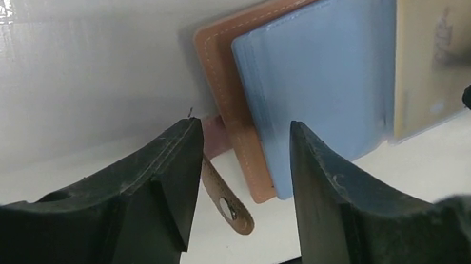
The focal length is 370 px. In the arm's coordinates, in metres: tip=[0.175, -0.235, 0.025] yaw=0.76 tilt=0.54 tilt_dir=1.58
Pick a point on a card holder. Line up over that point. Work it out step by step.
Card holder: at (344, 66)
Where the gripper would land: (234, 109)
Offset right in the picture: about 0.051 m
Offset up in the picture: about 0.014 m
Picture right, in the arm's axes = (cos(yaw), sin(yaw)) = (cos(0.76), sin(0.76)) = (0.725, 0.689)
Picture up, in the arm's axes = (-sin(yaw), cos(yaw)) = (-0.689, 0.725)
Move = offset right * picture right + offset up * picture up = 0.051 * (0.725, 0.689) + 0.014 * (-0.689, 0.725) = (0.027, 0.045) m
Goal = tip + move = (0.175, -0.235) + (0.027, 0.045) = (0.202, -0.190) m
Length of the move = sqrt(0.027^2 + 0.045^2) = 0.052 m
Lined up before the move (within 0.02 m)? 0.052 >= 0.02, so no
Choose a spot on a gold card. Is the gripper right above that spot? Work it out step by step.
Gold card: at (444, 7)
Where the gripper would land: (234, 109)
Offset right in the picture: about 0.100 m
Offset up in the picture: about 0.036 m
Picture right, in the arm's axes = (cos(yaw), sin(yaw)) = (cos(0.76), sin(0.76)) = (0.725, 0.689)
Picture up, in the arm's axes = (-sin(yaw), cos(yaw)) = (-0.689, 0.725)
Move = offset right * picture right + offset up * picture up = 0.100 * (0.725, 0.689) + 0.036 * (-0.689, 0.725) = (0.048, 0.095) m
Goal = tip + move = (0.175, -0.235) + (0.048, 0.095) = (0.223, -0.140) m
Length of the move = sqrt(0.048^2 + 0.095^2) = 0.106 m
Lined up (within 0.02 m)? 0.106 >= 0.02, so no
